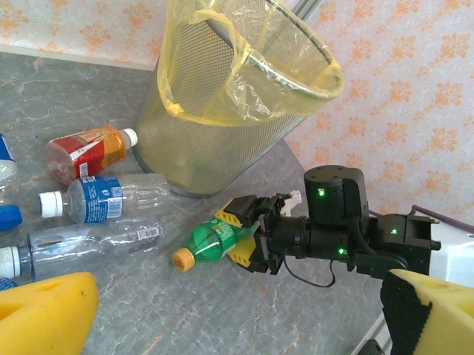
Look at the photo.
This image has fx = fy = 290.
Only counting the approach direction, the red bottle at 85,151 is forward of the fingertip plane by 29 centimeters.
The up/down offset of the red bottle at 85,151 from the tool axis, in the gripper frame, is 6 centimeters down.
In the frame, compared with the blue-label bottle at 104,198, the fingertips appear lower.
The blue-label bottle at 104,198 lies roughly 32 centimeters from the fingertips.
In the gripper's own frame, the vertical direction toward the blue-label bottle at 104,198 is down.
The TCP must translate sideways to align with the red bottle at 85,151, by 20 centimeters left.
